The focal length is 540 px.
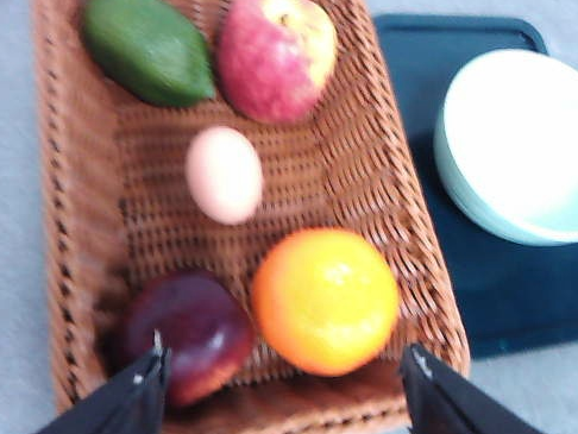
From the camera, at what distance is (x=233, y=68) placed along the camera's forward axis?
0.316 metres

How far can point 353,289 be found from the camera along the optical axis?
266 mm

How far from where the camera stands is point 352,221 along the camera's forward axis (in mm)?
337

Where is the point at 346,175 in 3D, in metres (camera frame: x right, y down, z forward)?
(0.037, -0.026, 0.344)

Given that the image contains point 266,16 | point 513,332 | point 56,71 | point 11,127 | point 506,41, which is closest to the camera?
point 56,71

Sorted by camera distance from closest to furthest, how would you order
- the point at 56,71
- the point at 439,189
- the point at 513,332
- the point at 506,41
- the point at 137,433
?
1. the point at 137,433
2. the point at 56,71
3. the point at 513,332
4. the point at 439,189
5. the point at 506,41

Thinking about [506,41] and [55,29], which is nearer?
[55,29]

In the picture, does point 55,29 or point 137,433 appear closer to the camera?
point 137,433

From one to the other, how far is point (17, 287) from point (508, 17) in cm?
42.9

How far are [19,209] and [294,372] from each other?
0.185 m

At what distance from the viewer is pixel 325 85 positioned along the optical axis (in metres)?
0.332

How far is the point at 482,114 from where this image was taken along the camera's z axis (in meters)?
0.396

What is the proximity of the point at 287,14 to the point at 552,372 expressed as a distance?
286 mm

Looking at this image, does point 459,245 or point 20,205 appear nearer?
point 20,205

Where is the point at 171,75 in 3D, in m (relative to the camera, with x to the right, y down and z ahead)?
(-0.067, -0.081, 0.313)

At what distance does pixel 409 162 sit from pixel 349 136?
48mm

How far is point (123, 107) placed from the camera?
342 mm

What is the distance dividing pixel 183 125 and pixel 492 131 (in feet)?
0.741

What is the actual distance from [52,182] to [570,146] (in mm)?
350

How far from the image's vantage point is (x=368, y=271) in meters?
0.272

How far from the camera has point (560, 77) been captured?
1.268 feet

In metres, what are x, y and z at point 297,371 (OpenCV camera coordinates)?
(0.005, 0.090, 0.310)

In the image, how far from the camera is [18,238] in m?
0.309
